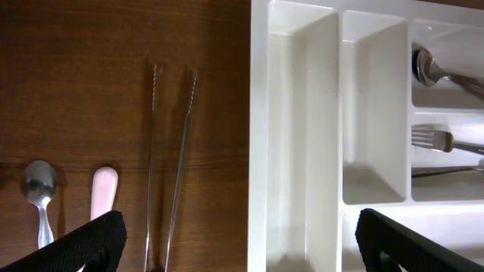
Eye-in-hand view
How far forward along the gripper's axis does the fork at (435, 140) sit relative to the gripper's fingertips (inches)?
7.8 inches

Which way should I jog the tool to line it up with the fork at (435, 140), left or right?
Right

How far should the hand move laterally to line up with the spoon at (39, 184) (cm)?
Left: 19.1 centimeters

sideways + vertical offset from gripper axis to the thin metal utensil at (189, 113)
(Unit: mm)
Left: 56 millimeters; down: 21 millimeters

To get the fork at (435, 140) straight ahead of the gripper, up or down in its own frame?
Down

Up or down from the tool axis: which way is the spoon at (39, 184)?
Down

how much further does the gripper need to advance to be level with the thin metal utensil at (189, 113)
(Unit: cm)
17.5 centimeters

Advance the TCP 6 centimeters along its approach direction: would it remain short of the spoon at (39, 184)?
Yes

